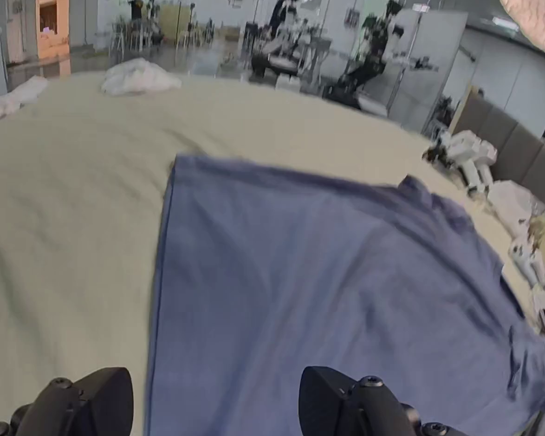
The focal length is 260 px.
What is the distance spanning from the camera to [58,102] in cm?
50.0

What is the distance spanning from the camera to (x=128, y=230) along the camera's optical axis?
248 mm

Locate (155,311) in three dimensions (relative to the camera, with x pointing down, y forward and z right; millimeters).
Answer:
(77, 191, -95)

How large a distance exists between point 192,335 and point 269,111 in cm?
63.3

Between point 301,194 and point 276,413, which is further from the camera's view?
point 301,194

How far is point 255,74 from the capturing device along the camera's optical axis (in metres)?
3.75

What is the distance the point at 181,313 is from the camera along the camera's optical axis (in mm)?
199

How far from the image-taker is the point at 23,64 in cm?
344.6

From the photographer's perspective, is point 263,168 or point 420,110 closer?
point 263,168

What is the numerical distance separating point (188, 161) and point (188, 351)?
27.5 centimetres

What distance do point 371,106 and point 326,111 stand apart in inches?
79.73

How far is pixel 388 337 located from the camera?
243 millimetres

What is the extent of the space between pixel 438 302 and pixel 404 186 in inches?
10.72

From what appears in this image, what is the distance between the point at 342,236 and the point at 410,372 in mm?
186

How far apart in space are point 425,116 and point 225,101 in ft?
9.20

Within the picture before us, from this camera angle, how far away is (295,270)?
27.2 centimetres

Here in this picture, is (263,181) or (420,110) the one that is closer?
(263,181)

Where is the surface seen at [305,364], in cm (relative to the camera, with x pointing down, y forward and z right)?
(12.0, 19.8, 3.3)

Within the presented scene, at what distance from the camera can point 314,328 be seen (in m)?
0.23

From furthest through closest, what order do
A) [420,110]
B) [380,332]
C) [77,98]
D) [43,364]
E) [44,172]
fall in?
1. [420,110]
2. [77,98]
3. [44,172]
4. [380,332]
5. [43,364]

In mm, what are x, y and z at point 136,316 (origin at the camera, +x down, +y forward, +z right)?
(80, 183, -109)

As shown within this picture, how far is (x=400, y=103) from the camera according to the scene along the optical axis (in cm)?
308.3

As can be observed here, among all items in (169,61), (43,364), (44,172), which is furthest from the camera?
(169,61)
